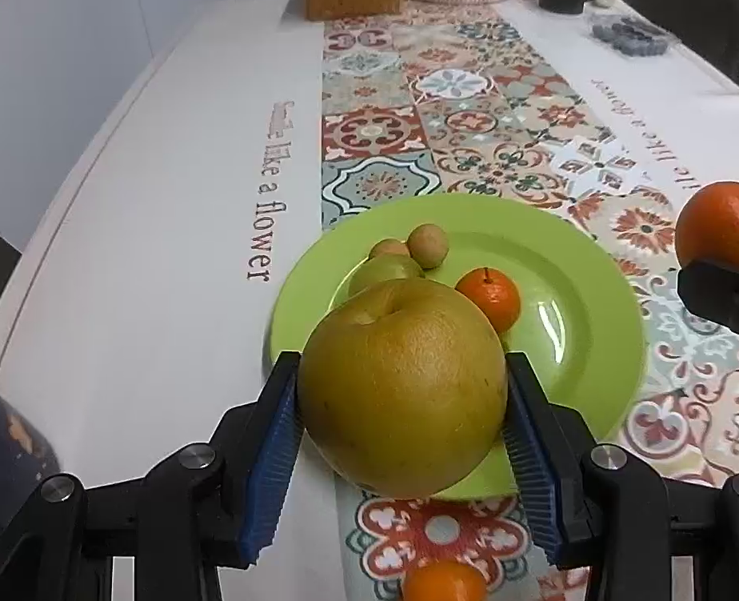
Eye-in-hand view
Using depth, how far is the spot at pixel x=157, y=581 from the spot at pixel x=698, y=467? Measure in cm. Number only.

27

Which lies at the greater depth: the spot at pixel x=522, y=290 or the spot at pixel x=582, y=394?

spot at pixel x=522, y=290

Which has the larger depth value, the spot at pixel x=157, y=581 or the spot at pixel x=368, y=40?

spot at pixel x=368, y=40

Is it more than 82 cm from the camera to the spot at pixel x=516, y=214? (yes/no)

no

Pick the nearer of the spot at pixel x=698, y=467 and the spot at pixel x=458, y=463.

spot at pixel x=458, y=463

